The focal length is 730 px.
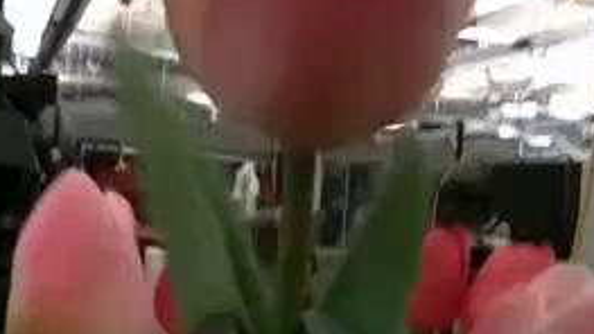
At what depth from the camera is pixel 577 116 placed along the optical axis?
4635 mm

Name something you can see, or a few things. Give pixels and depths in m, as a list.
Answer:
- stem [283,332]: 0.103 m

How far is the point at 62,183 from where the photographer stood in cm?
14.9

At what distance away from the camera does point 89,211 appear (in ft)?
0.48

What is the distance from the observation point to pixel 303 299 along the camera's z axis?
0.342 feet

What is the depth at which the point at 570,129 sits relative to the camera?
4636mm

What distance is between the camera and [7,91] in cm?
36.0
